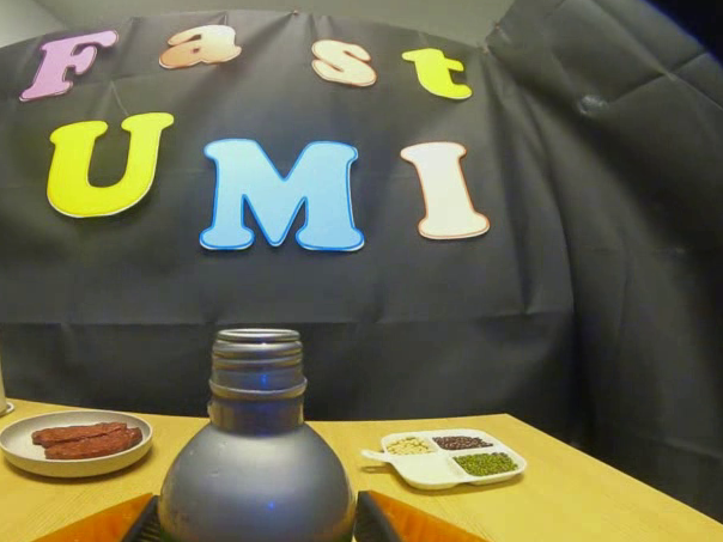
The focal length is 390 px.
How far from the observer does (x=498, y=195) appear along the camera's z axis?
2.893 ft

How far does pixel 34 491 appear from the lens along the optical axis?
201mm

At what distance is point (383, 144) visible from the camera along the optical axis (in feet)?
2.853

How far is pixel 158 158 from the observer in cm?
73.2

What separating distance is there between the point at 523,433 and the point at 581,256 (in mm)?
471

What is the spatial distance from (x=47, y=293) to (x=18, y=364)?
18.1cm

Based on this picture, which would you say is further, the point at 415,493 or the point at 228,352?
the point at 415,493

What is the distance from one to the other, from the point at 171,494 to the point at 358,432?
0.476 metres

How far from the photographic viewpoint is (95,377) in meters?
0.578

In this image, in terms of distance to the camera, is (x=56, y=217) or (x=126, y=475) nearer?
(x=126, y=475)

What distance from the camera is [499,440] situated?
1.624ft

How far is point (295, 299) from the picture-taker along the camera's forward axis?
71.9cm

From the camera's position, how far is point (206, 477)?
0.090m

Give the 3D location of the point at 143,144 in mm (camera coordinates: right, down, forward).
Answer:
(-449, -348, 734)

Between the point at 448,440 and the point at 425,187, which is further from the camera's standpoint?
the point at 425,187

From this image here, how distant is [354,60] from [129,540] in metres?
1.163

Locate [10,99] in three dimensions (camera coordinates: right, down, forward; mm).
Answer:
(-909, -661, 683)

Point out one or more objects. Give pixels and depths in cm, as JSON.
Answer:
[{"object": "upright bottle", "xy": [256, 523], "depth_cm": 8.1}]
